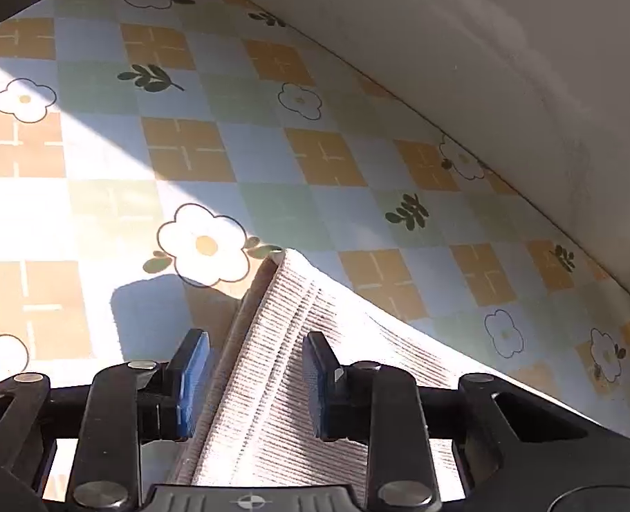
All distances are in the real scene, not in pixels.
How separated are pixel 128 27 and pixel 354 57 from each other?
0.620ft

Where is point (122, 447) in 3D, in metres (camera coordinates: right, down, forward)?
(-0.028, 0.029, 0.070)

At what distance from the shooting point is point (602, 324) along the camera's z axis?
0.397 metres

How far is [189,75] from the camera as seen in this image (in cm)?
32.6

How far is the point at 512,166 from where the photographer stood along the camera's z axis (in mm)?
425

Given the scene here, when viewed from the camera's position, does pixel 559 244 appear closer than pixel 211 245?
No

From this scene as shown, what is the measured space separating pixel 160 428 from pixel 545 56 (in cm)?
38.3

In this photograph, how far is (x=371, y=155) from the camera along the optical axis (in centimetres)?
36.5

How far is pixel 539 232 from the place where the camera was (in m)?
0.420

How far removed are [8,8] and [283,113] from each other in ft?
1.400

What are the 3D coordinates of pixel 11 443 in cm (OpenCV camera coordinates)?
(-4.5, 3.0, 6.6)

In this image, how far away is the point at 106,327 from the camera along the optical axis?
21.2 cm

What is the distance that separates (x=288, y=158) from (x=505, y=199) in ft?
0.680

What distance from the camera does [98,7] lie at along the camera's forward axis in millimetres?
324

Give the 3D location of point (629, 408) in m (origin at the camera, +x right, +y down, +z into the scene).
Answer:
(0.262, 0.129, 0.357)

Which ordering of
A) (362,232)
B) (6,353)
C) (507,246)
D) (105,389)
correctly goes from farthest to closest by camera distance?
(507,246)
(362,232)
(6,353)
(105,389)

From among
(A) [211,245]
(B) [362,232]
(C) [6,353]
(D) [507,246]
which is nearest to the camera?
(C) [6,353]

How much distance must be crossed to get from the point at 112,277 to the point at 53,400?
0.148m

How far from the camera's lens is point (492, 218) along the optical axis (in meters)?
0.397

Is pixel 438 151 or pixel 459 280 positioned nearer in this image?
pixel 459 280

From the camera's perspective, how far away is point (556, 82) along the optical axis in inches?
14.36

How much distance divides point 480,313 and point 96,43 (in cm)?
31.1

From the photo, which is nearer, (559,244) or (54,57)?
(54,57)
